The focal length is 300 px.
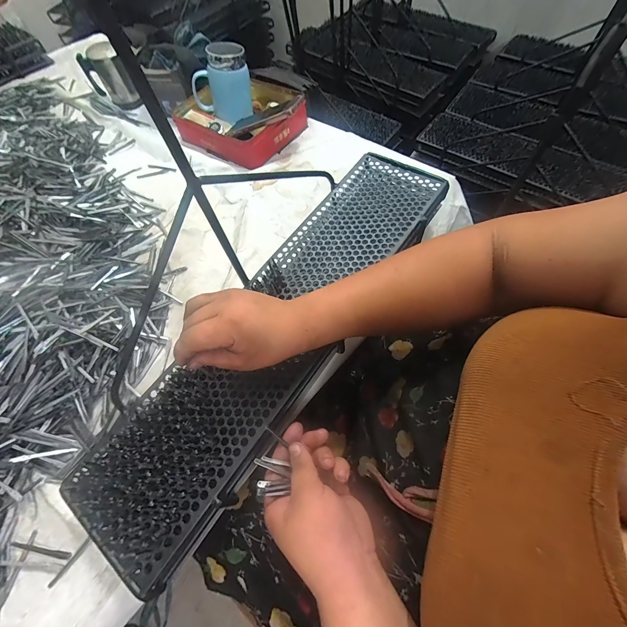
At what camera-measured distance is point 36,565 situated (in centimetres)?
33.0

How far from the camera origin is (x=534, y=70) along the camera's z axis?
952 mm

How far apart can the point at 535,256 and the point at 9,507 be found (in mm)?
612

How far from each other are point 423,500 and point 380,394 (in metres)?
0.137

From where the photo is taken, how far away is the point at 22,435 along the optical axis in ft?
1.231

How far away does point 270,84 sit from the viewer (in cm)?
67.4

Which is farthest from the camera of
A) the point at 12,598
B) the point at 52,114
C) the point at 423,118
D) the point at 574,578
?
the point at 423,118

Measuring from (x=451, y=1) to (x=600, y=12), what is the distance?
0.550 m

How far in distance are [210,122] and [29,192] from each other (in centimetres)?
35.9

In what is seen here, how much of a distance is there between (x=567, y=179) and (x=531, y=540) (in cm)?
86.4

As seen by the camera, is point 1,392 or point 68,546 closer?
point 68,546

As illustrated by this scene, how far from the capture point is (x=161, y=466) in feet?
0.997

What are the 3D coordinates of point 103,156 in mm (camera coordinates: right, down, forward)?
(-463, -347, 667)

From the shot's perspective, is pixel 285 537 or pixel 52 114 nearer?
pixel 285 537

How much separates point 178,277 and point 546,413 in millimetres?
493

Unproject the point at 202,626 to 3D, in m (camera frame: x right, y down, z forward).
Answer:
(-0.251, 0.706, 0.681)

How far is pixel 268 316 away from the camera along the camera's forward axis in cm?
27.5

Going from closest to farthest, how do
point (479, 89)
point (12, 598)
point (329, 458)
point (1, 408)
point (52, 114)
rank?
point (329, 458) < point (12, 598) < point (1, 408) < point (52, 114) < point (479, 89)

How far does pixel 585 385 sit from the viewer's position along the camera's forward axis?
0.179 meters

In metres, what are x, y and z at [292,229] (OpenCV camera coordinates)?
(-0.037, -0.150, 0.538)

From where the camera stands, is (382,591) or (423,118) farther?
(423,118)

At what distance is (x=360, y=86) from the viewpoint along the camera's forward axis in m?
1.045

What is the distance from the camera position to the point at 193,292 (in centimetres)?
47.2
